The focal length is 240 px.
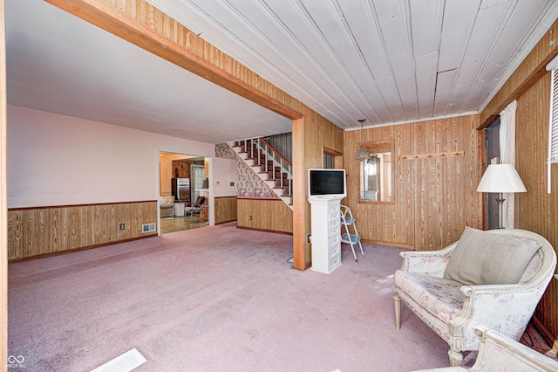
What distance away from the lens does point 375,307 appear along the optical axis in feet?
7.86

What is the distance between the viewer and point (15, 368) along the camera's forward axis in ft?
5.29

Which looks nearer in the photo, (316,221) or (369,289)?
(369,289)

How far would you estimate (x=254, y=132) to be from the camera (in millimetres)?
5754

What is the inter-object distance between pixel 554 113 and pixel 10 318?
494 centimetres

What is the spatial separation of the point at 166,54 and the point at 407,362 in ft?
9.20

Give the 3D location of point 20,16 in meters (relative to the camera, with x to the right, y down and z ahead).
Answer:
(-1.95, -1.28, 1.79)

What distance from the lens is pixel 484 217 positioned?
3932 millimetres

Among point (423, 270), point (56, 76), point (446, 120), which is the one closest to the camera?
point (423, 270)

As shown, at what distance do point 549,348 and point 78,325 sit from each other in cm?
389

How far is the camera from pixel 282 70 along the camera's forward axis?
2.53 metres

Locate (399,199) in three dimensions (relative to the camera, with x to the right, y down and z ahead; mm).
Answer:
(2379, 266, 4672)

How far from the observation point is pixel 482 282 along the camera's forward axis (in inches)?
72.0

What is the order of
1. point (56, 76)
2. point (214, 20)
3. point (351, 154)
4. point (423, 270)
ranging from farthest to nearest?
point (351, 154) → point (56, 76) → point (423, 270) → point (214, 20)

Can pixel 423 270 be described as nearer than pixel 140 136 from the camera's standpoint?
Yes

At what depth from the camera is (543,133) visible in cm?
198

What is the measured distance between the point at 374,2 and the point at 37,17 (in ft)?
8.18

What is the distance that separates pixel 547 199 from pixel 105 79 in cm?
458

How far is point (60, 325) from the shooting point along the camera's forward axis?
83.7 inches

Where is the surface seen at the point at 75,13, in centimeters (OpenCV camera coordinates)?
(-115, -97, 134)

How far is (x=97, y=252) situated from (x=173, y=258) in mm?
1633

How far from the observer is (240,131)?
562 cm

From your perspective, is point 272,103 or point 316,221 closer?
point 272,103
